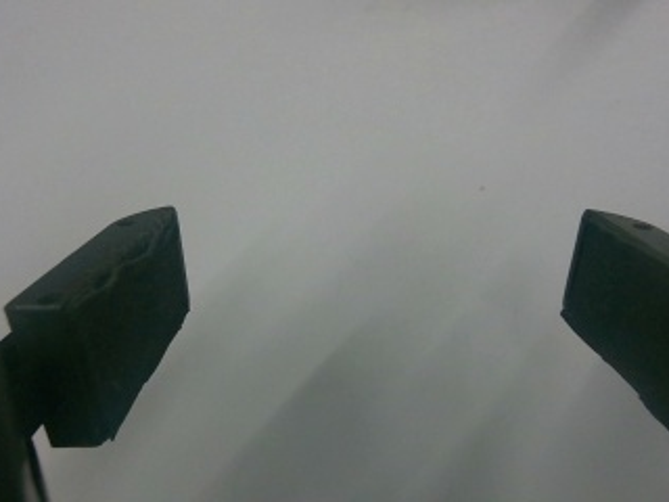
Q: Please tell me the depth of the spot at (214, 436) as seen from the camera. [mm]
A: Approximately 119 mm.
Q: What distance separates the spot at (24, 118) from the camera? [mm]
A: The spot at (24, 118) sits about 210 mm away.
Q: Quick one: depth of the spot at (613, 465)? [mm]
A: 103 mm from the camera.
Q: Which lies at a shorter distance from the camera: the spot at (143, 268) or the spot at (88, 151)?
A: The spot at (143, 268), by the look of it.
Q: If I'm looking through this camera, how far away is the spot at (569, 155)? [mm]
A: That's 156 mm.
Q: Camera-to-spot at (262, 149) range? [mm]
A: Depth: 179 mm.
